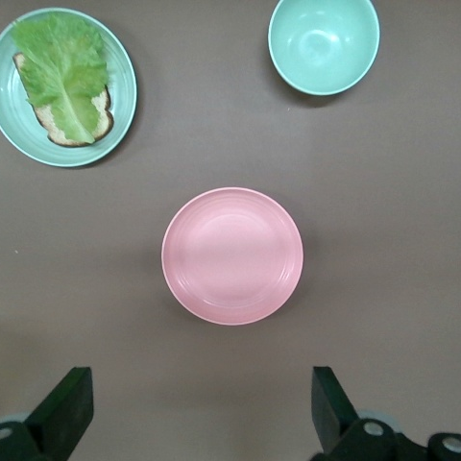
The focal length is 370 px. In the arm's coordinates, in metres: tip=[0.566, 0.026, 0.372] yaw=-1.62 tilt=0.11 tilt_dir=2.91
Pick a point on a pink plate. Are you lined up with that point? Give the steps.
Pink plate: at (233, 245)
Where the gripper would land: (225, 226)
Offset right in the image ≈ 0.012 m
Offset up in the image ≈ -0.028 m
Image right, in the arm's axes = (cos(yaw), sin(yaw)) = (cos(-1.62), sin(-1.62)) = (-0.049, -0.999)
Image up, in the arm's axes = (-sin(yaw), cos(yaw)) = (0.999, -0.049)
Move = offset right × image right + offset up × image up = 0.012 × (-0.049, -0.999) + (-0.028) × (0.999, -0.049) = (-0.029, -0.011) m
Target = tip + move = (0.566, 0.026) + (-0.029, -0.011) = (0.537, 0.015) m
Distance to move = √((-0.029)² + (-0.011)²) = 0.031 m
Lined up (within 0.02 m)? 0.031 ≥ 0.02, so no
